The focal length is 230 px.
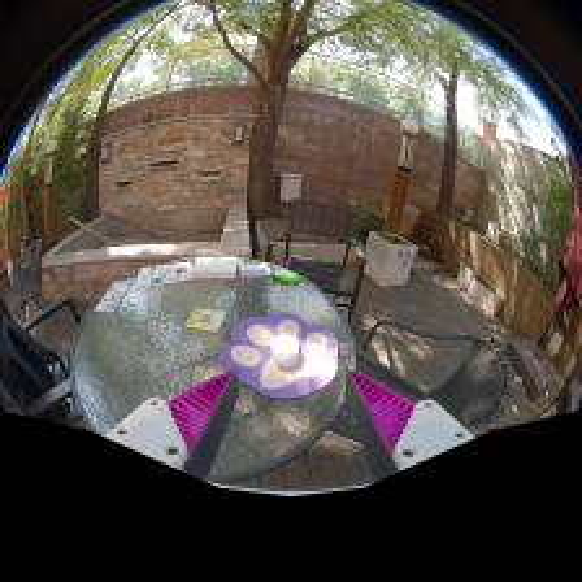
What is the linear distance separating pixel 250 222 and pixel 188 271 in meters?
2.733

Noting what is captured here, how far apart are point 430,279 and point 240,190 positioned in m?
3.077

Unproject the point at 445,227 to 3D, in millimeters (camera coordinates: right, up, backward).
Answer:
(2772, 1131, -3277)

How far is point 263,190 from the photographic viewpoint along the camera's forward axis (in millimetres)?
3061

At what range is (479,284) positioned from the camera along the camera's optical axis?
243.5cm

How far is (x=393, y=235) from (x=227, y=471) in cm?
286.2

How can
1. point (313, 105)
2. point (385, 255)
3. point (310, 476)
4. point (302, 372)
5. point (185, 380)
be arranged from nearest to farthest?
point (185, 380) → point (302, 372) → point (310, 476) → point (385, 255) → point (313, 105)

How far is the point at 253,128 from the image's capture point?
2.587 metres

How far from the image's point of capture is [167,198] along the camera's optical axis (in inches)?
112.36

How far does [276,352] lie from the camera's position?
0.458 metres

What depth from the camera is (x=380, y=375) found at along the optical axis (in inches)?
34.05

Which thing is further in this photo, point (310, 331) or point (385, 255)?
point (385, 255)

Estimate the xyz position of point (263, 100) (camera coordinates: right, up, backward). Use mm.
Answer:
(-388, 2665, -2307)

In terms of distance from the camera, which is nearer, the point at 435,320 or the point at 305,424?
the point at 305,424

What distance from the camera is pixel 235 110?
8.171 feet

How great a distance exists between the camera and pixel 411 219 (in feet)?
12.678

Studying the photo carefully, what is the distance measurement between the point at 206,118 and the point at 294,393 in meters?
3.492

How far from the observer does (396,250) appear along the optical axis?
2.255m

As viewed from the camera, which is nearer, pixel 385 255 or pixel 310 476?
pixel 310 476

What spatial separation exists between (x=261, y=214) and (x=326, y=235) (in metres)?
1.817

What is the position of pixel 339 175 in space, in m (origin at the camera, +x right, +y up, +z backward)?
(0.813, 1.960, -3.475)

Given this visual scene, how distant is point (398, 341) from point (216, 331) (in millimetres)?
1582

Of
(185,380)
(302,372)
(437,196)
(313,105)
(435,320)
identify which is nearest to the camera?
(185,380)
